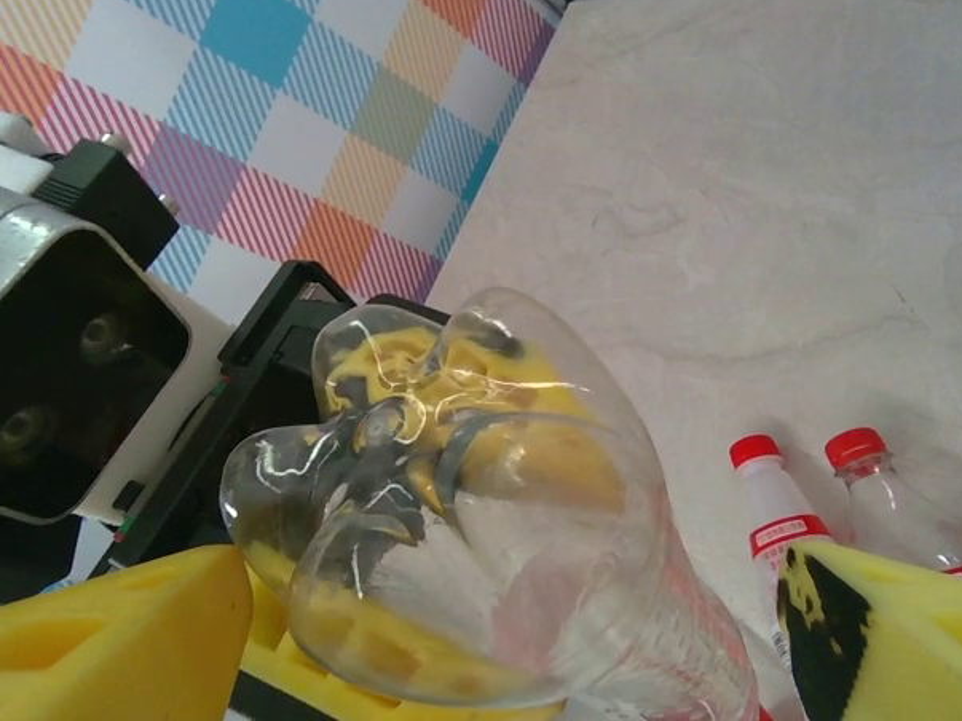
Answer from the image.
Which side of the image centre is crowded by the red cap at (859,442), right or left?

right

To look directly at the red-labelled bottle at (898,525), should a person facing the camera head-on turn left or right?

left

